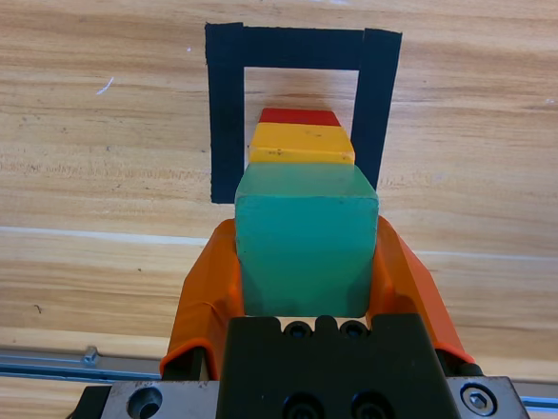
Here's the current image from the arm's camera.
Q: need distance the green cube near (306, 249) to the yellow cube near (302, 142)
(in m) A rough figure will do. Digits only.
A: 0.05
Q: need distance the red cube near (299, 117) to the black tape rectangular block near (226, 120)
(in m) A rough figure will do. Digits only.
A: 0.05
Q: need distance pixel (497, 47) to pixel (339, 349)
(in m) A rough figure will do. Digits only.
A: 0.19
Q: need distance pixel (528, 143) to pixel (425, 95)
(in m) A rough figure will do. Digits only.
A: 0.07
